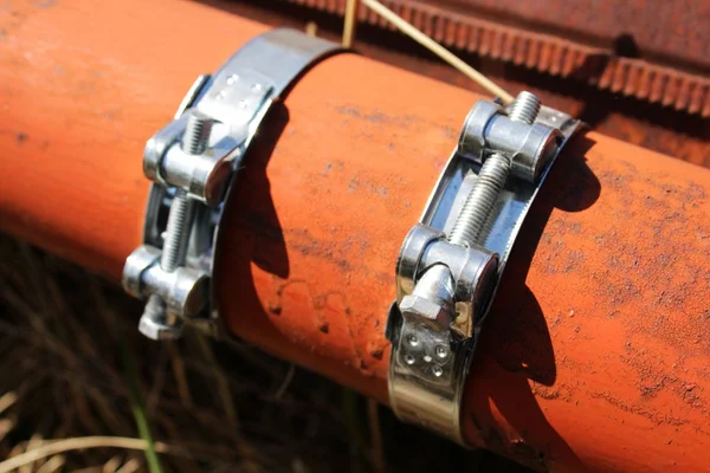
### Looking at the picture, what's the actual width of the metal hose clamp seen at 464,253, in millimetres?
26 millimetres

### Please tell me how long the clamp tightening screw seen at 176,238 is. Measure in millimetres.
65 millimetres

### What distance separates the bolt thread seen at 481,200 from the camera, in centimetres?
32.9 centimetres

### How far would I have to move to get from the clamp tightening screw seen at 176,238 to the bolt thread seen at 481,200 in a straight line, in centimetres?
9.1 centimetres

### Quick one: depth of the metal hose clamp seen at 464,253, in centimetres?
32.0 centimetres

